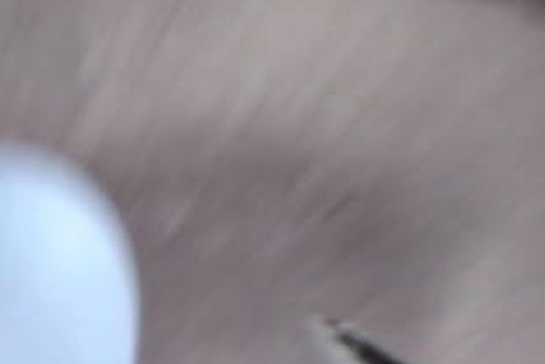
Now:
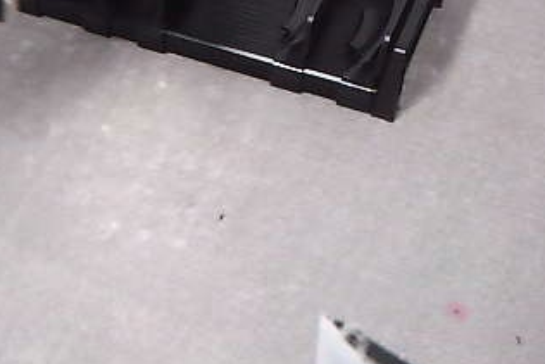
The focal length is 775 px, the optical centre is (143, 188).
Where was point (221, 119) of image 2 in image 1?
[342, 33]
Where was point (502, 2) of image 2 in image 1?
out of view
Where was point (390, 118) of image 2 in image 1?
out of view
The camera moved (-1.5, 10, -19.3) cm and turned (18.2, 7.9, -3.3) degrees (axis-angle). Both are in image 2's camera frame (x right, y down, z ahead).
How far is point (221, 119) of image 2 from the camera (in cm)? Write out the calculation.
Match in image 1: (342, 33)
Lens distortion: small
Without the rotation = (342, 33) rotated by (-18.2, -7.9, 3.3) degrees = (230, 291)
Disparity in y = 291 − 119 = 172 px
Pixels from centre = 291 − 188 = 103 px
Depth = (focal length × move down − pixels from centre × move ahead) ÷ disparity = (775 × 10 − 103 × (-19.3)) ÷ 172 = (7750 − (-1987.9)) ÷ 172 = 9737.9 ÷ 172 = 56.6 cm
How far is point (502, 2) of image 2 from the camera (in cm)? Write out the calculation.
Match in image 1: out of view, so can't triangulate
Depth by eye ≈ 57.1 cm
